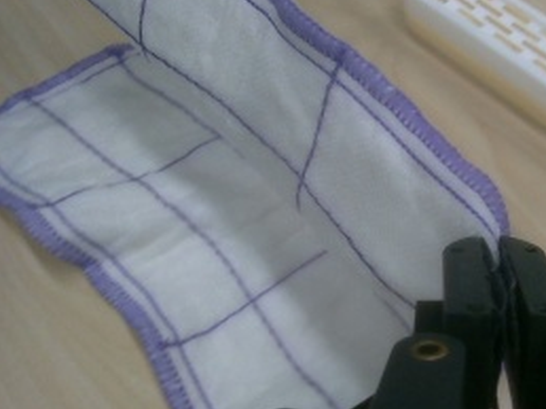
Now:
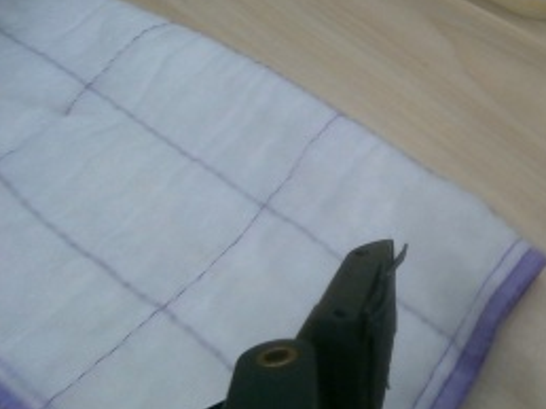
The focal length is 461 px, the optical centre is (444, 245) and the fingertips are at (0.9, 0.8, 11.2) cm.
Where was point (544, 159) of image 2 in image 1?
out of view
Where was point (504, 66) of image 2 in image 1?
[528, 168]
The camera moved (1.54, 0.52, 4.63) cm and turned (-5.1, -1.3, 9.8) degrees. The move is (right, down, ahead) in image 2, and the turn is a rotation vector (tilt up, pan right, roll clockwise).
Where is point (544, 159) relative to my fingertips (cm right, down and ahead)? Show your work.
In image 1: out of view, so can't triangulate
Depth by eye: about 17.4 cm
Right of the camera = (x - centre x) * depth / focal length = (544 - 444) * 17.4 / 461 = 3.8 cm
Down from the camera = (y - centre y) * depth / focal length = (159 - 245) * 17.4 / 461 = -3.2 cm
Offset = (right, down, depth) - fingertips = (3.8, -3.2, 17.4) - (0.9, 0.8, 11.2) = (2.9, -4.0, 6.2) cm
Between the fingers? no
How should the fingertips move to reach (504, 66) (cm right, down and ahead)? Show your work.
In image 1: (528, 168)
Lens distortion: small
Without the rotation = (528, 168) rotated by (5.1, 1.3, -9.8) degrees = (522, 110)
Disparity in y = 110 - 66 = 44 px
Pixels from centre = 110 - 245 = -135 px
Depth = (focal length * move down - pixels from centre * move ahead) / disparity = (461 * 0.52 - (-135) * 4.63) / 44 = (239.72 - (-625.05)) / 44 = 864.77 / 44 = 19.7 cm
Right of the camera = (x - centre x) * depth / focal length = (504 - 444) * 19.7 / 461 = 2.6 cm
Down from the camera = (y - centre y) * depth / focal length = (66 - 245) * 19.7 / 461 = -7.6 cm
Offset = (right, down, depth) - fingertips = (2.6, -7.6, 19.7) - (0.9, 0.8, 11.2) = (1.7, -8.4, 8.5) cm
Between the fingers? no
